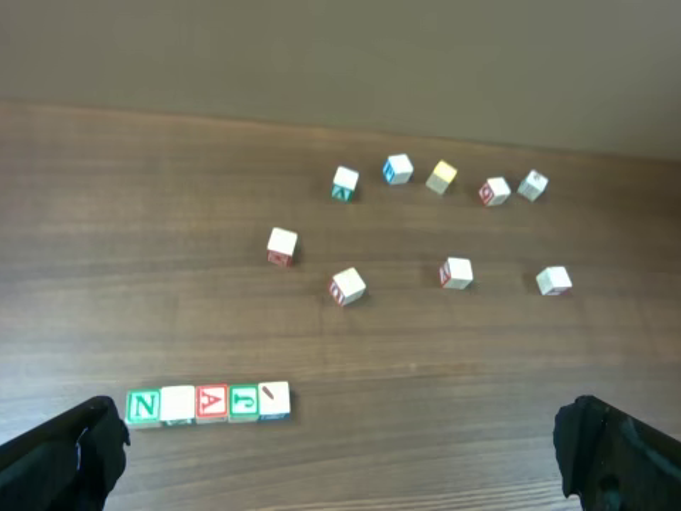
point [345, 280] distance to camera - 21in.
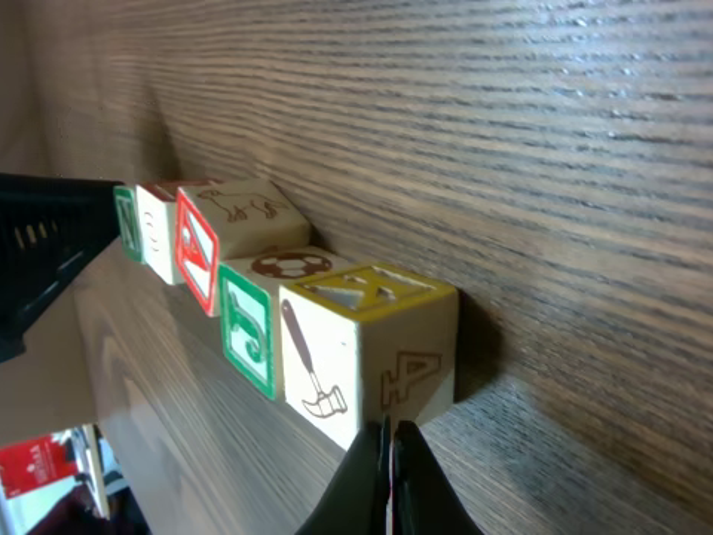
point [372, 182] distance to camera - 5in.
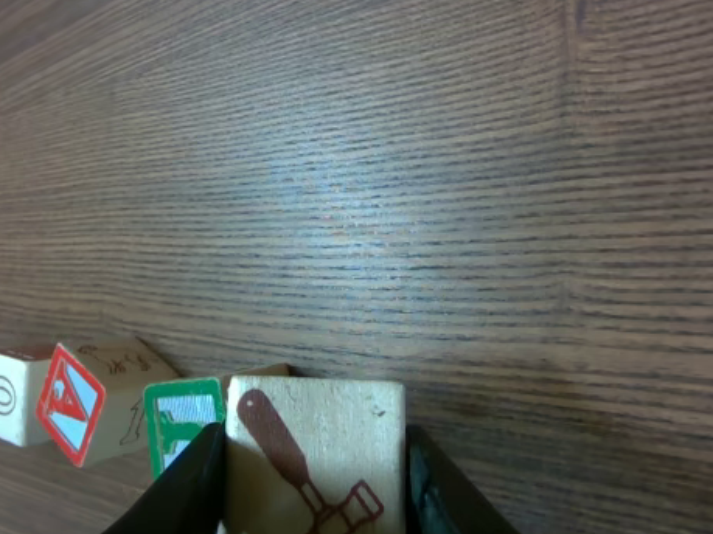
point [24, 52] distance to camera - 9in.
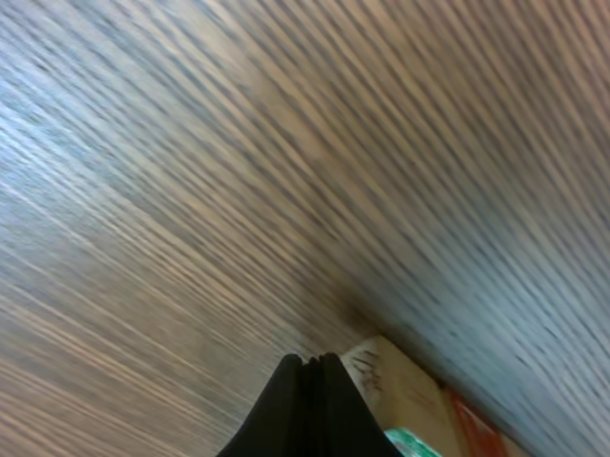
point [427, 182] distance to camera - 4in.
